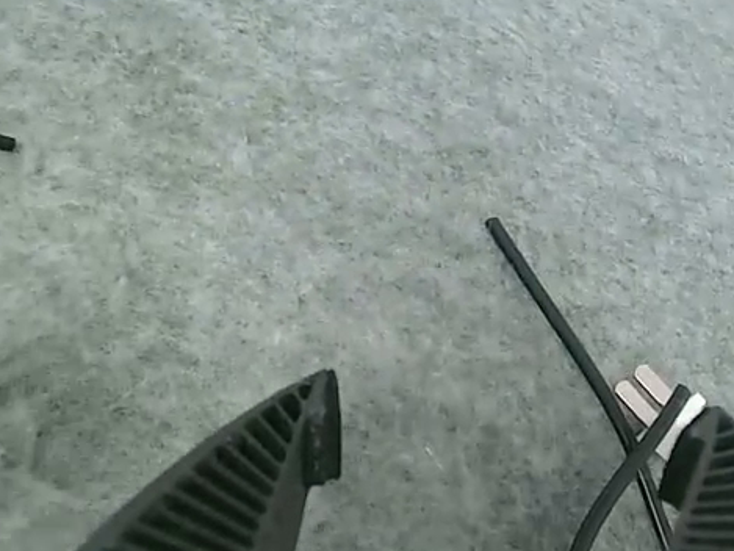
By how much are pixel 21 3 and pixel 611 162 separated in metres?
0.22

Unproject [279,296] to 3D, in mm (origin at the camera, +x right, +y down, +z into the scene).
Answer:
(-25, 6, 205)

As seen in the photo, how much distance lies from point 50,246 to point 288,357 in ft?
0.23

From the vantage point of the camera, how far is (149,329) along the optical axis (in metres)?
0.19

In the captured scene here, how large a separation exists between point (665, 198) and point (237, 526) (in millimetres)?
238

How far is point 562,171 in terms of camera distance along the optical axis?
26.6 centimetres

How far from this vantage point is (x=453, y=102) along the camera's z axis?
0.27 meters

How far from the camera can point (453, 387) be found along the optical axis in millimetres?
206

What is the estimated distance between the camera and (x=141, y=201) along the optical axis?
0.683ft

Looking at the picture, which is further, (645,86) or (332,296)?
(645,86)

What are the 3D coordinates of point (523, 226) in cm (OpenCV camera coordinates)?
(5.5, -1.7, 24.6)

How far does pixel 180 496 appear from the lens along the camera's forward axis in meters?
0.09

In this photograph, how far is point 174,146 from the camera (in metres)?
0.22

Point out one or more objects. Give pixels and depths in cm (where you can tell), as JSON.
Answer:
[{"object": "two-prong plug", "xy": [651, 396], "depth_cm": 22.4}, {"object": "thin black cable", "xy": [551, 306]}]

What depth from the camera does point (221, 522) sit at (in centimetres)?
9.2

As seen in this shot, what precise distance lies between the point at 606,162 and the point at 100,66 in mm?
187

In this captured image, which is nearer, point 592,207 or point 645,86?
point 592,207

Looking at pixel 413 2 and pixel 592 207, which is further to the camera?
pixel 413 2
